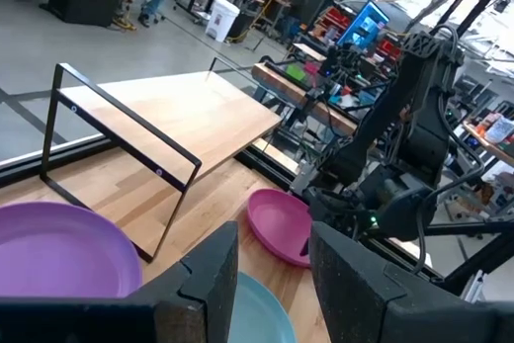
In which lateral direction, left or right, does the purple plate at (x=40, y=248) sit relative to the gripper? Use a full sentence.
The purple plate at (x=40, y=248) is positioned to the gripper's left.
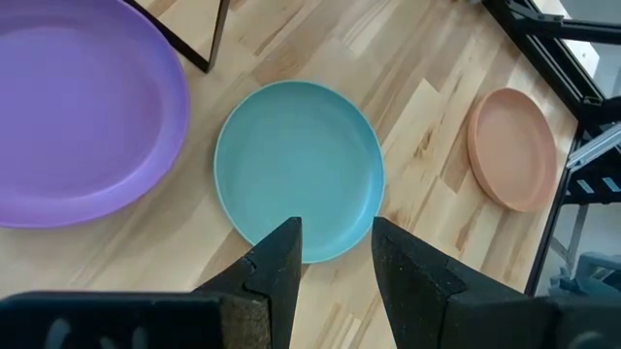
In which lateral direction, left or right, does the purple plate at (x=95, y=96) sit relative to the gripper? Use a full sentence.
The purple plate at (x=95, y=96) is positioned to the gripper's left.
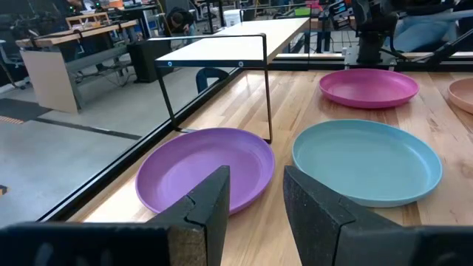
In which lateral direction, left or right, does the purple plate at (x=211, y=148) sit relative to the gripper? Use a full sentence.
The purple plate at (x=211, y=148) is positioned to the gripper's left.
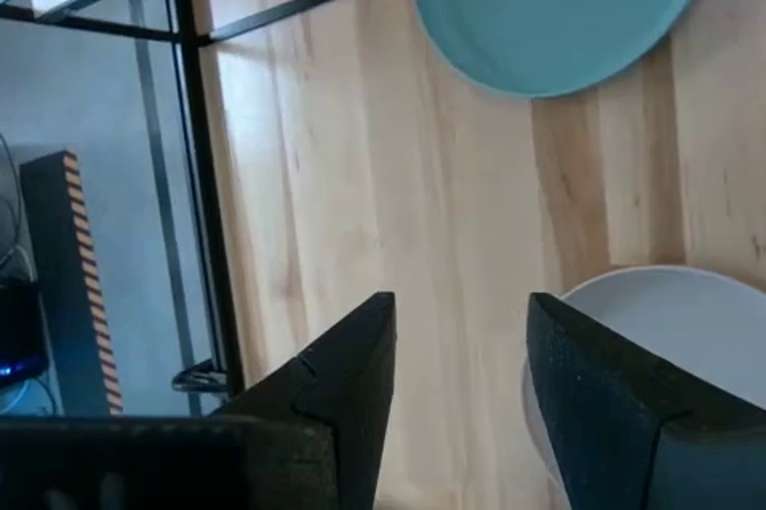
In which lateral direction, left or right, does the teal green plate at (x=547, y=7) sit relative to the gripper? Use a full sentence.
The teal green plate at (x=547, y=7) is positioned to the gripper's right.
